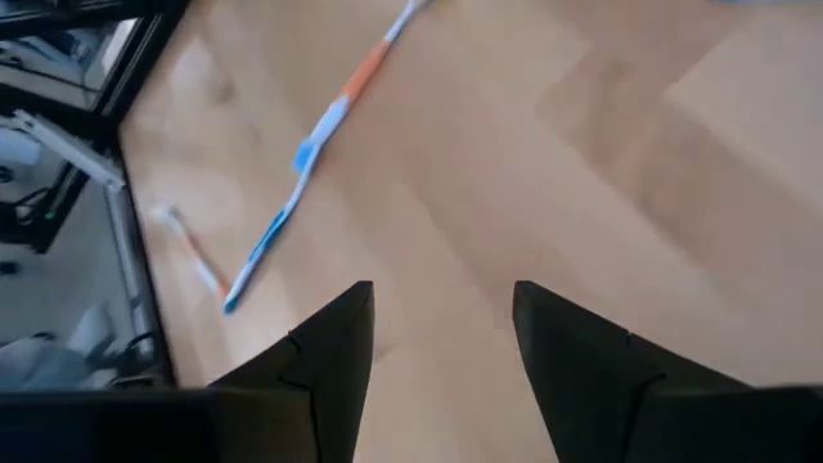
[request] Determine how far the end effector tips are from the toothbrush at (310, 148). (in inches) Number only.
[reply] 10.3
